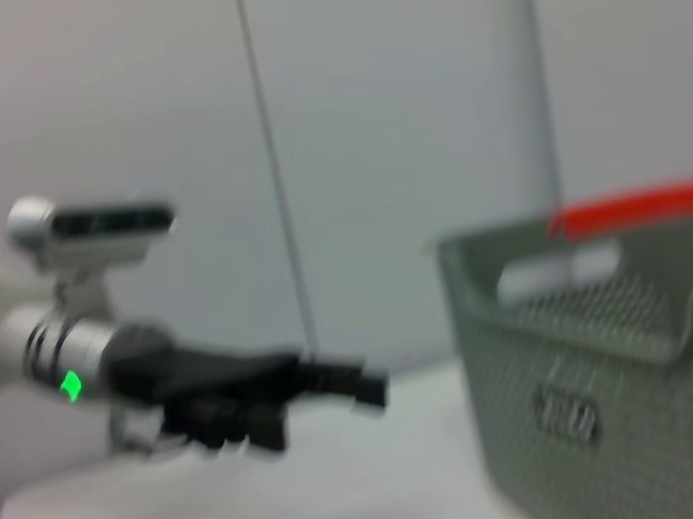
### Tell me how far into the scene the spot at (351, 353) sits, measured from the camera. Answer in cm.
90.0 centimetres.

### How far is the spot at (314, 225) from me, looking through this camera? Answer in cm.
87.0 centimetres.

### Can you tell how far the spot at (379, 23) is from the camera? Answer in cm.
86.2 centimetres.

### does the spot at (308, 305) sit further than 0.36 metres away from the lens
Yep.

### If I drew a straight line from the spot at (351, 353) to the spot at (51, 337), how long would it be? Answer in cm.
45.4 centimetres.

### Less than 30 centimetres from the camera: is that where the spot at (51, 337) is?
Nope.

